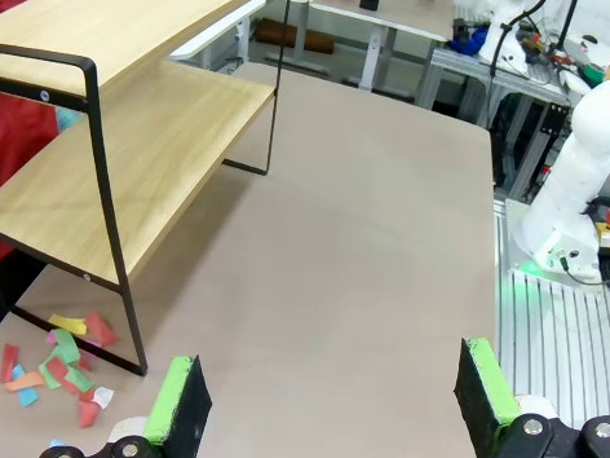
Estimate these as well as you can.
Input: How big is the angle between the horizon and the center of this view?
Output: Approx. 43°
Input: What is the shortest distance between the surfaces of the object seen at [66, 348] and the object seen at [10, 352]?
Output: Approx. 4.9 centimeters
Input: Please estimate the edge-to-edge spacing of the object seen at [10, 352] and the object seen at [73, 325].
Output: Approx. 5.6 centimeters
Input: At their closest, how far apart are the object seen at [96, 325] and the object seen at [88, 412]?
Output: Approx. 7.8 centimeters
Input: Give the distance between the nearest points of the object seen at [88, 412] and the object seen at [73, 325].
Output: Approx. 9.2 centimeters
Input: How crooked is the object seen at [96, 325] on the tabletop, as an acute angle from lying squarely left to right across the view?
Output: Approx. 39°
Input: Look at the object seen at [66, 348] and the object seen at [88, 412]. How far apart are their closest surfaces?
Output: Approx. 5.4 centimeters
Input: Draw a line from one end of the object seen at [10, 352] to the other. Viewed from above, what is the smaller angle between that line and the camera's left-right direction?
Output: Approx. 87°
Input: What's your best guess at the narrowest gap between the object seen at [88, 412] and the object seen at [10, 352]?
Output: Approx. 9.4 centimeters
